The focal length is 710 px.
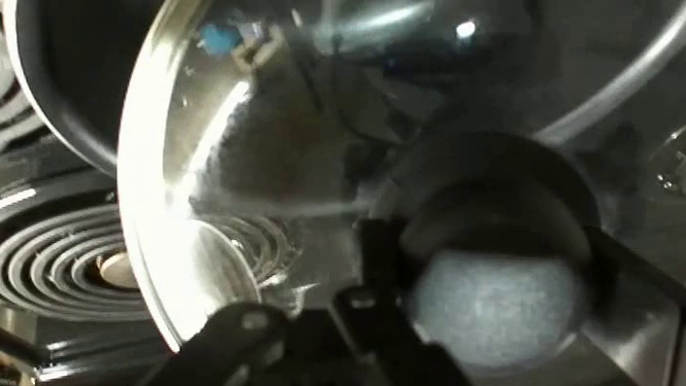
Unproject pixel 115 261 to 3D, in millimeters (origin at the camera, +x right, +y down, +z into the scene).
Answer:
(-146, 44, 458)

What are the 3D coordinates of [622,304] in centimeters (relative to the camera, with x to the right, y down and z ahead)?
(5.4, 2.2, 13.8)

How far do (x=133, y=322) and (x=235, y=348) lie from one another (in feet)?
1.67

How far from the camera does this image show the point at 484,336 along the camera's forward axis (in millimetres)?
141

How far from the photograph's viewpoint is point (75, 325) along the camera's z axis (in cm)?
57.4

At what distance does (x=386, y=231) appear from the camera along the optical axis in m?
0.15

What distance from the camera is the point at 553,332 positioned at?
0.14 metres

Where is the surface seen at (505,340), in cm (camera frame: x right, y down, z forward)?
(3.2, 2.9, 14.1)

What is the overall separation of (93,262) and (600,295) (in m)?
0.38

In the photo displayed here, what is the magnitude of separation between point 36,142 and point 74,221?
7.8cm

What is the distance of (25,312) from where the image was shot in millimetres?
524

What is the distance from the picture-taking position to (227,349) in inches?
4.31

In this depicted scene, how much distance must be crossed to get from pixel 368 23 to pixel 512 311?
76 millimetres

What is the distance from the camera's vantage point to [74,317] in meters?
0.53

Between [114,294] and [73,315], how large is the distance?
0.142ft

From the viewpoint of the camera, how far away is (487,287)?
5.47 inches

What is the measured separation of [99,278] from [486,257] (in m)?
0.39

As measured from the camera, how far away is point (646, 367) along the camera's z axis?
0.421 feet
